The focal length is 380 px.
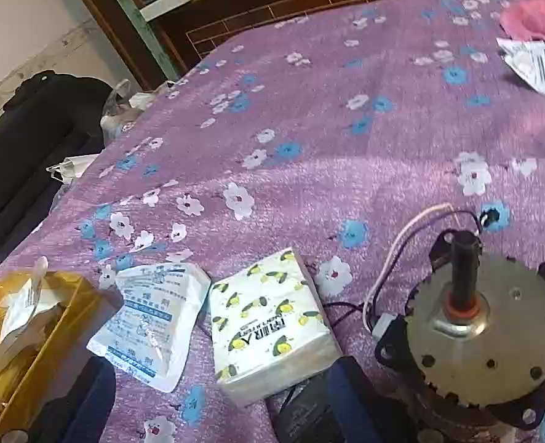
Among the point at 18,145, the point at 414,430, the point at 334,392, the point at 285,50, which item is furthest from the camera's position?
the point at 18,145

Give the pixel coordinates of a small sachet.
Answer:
[529,63]

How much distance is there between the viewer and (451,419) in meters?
0.103

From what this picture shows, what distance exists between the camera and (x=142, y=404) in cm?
18.7

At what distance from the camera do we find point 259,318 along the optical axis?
167 mm

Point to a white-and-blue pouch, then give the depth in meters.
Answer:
(151, 328), 0.202 meters

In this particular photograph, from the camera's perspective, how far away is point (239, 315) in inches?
6.90

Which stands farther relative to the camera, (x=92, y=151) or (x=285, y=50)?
(x=92, y=151)

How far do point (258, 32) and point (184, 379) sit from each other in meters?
0.638

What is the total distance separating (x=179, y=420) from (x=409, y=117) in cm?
27.5

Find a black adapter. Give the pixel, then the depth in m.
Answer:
[305,423], 0.138 m

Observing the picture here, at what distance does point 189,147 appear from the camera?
404 mm

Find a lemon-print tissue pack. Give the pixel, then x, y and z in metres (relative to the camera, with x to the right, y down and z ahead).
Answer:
(268, 328), at (-0.001, 0.046, 0.160)

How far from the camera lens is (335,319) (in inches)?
7.41

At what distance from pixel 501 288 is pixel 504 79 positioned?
0.275 metres

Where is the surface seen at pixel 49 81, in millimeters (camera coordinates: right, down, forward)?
(-862, -589, 1247)

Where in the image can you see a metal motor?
(483, 334)

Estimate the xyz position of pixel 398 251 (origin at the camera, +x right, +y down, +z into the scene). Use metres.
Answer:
(0.070, 0.015, 0.199)

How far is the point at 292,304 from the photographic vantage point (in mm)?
166

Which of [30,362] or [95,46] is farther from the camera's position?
[95,46]

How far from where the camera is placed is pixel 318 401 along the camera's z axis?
0.143m

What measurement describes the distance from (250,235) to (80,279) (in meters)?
0.120
